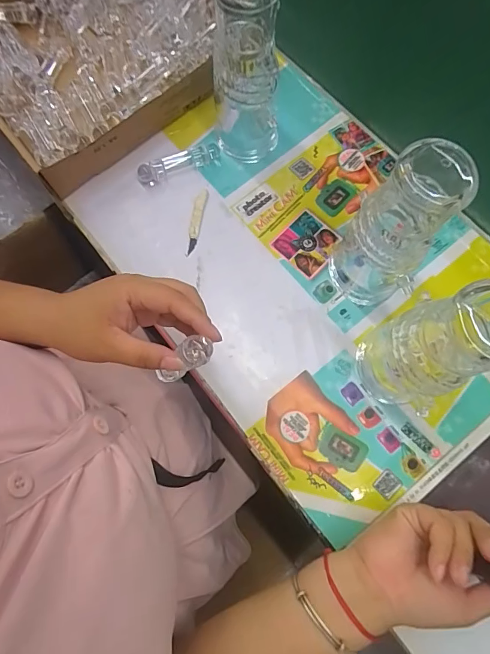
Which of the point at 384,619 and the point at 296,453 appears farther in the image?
the point at 296,453

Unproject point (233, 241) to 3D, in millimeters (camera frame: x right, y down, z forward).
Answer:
(-15, -97, 442)

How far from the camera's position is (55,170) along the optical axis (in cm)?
40.8

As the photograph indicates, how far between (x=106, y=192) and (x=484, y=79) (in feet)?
1.897

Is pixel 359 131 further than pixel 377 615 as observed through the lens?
Yes

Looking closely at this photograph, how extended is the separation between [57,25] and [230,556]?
2.316 ft

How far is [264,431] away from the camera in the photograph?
15.71 inches

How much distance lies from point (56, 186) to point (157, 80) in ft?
0.589

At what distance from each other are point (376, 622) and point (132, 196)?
45.7cm

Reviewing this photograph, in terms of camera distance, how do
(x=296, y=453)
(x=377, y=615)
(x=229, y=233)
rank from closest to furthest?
1. (x=377, y=615)
2. (x=296, y=453)
3. (x=229, y=233)

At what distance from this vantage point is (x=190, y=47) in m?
0.446

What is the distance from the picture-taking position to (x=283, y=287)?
43.0cm

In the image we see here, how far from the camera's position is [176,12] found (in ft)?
1.466

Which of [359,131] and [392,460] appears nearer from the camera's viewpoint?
[392,460]

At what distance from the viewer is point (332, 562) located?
33.1 centimetres

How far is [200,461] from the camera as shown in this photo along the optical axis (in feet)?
1.461

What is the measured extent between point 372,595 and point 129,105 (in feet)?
1.763

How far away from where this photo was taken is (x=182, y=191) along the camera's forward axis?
0.451 m

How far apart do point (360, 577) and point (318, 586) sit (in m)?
0.034

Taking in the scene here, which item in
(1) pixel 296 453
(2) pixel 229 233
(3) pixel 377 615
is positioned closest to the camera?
(3) pixel 377 615

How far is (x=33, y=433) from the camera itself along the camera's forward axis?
246mm

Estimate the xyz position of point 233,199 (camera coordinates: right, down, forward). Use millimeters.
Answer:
(-15, -146, 449)

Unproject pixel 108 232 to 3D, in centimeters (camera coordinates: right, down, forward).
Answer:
(-15.8, -10.9, 44.4)
